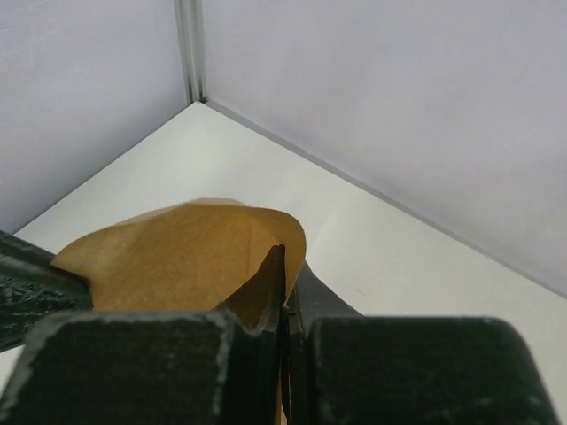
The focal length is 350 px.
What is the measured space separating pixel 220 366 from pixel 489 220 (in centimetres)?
59.5

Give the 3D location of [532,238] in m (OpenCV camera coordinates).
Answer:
(0.366, 0.036, 0.514)

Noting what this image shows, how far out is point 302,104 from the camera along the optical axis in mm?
586

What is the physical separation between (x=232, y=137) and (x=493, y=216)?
0.46m

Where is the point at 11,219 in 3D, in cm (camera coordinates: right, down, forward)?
(-40.6, 0.7, 50.2)

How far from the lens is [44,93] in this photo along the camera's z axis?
45.5cm

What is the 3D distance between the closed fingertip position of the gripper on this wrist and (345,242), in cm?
40.4

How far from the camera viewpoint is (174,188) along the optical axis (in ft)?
1.84

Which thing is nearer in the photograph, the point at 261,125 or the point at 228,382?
the point at 228,382

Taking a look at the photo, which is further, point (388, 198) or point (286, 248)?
point (388, 198)

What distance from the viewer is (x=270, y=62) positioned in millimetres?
562

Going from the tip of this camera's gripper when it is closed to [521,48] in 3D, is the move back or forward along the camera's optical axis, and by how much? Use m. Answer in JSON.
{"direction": "forward", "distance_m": 0.218}

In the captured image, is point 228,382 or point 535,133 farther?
point 535,133

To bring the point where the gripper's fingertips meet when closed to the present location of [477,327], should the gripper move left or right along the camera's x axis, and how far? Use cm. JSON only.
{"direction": "right", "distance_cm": 2.0}

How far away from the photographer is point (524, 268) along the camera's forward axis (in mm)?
558

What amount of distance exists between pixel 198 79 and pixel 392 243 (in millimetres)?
475

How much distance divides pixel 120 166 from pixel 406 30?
47.2 centimetres

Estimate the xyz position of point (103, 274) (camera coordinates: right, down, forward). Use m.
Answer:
(-0.053, 0.017, 0.100)

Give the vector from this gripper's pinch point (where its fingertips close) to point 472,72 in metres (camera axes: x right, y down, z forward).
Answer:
(0.222, -0.187, 0.259)

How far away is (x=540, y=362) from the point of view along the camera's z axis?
0.47 m

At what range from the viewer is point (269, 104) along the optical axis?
2.056ft

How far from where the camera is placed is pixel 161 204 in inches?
21.22

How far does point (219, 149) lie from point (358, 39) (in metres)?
0.30

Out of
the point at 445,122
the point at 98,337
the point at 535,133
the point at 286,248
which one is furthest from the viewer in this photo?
the point at 445,122

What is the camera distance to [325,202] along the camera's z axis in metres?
0.58

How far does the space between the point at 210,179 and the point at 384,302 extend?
0.34m

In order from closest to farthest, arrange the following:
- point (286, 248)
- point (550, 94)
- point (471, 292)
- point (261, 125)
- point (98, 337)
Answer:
point (98, 337)
point (286, 248)
point (550, 94)
point (471, 292)
point (261, 125)
